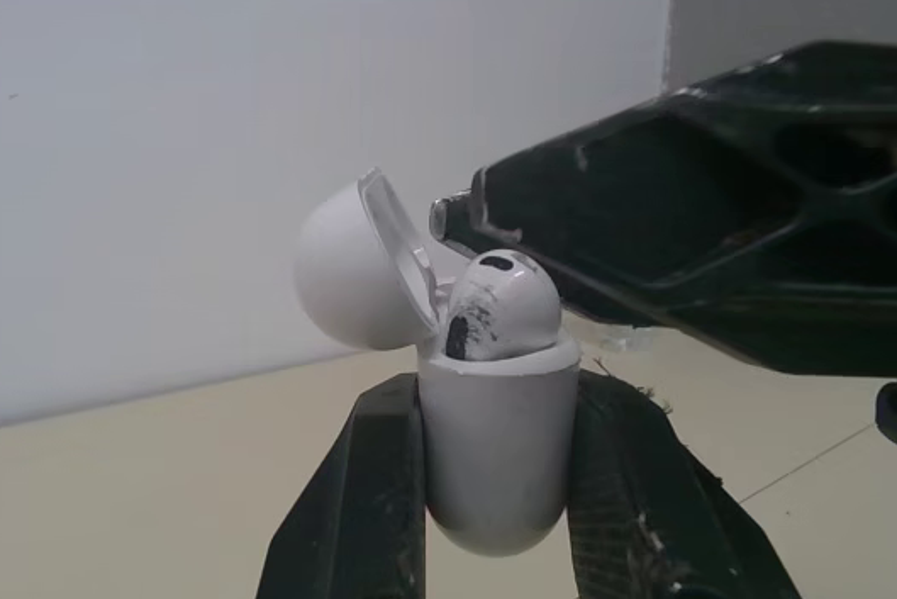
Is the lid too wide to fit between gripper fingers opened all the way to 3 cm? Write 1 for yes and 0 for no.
0
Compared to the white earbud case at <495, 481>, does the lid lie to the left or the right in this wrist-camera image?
Left.
